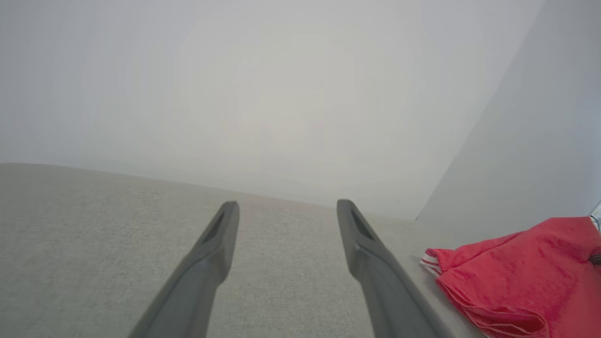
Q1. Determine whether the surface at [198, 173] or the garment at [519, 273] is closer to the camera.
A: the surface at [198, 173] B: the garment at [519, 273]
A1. B

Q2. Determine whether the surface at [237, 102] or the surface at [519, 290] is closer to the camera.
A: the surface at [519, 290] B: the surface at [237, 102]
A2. A

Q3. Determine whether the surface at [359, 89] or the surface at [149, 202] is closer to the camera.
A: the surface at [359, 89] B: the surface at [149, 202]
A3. B

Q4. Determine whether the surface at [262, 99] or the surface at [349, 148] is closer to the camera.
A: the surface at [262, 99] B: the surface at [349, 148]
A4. A

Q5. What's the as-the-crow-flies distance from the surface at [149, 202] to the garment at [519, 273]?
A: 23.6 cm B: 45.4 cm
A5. B

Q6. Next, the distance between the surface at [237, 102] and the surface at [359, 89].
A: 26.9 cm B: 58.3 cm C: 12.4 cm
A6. A

